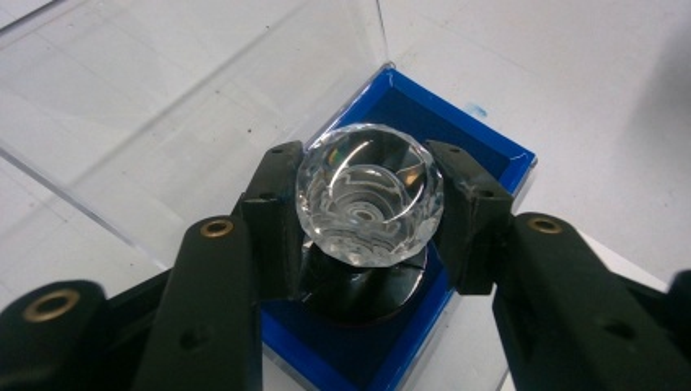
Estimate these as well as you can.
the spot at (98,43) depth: 8 inches.
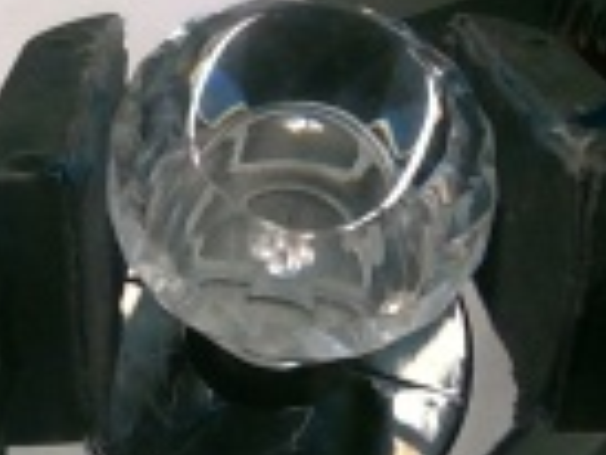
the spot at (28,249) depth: 3 inches.
